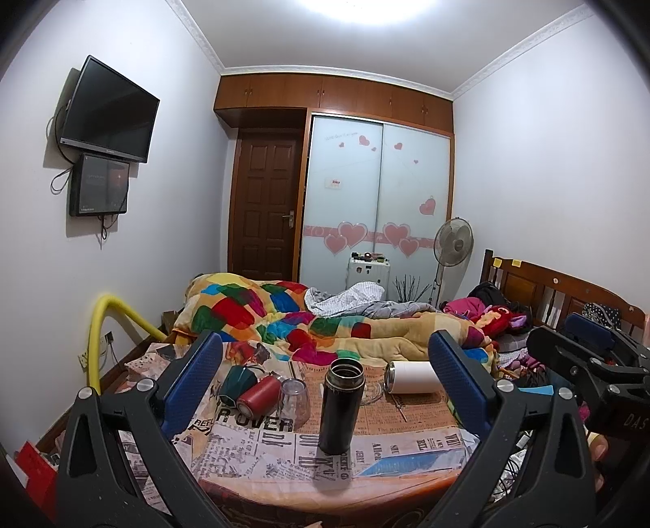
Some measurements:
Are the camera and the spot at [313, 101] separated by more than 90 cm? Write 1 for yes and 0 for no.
1
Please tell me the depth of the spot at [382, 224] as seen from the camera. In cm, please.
241.9
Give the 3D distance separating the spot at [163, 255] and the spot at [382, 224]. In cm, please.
201.2
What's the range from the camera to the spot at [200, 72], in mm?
1579
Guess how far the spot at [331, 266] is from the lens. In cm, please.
248.3
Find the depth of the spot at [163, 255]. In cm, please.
167.1
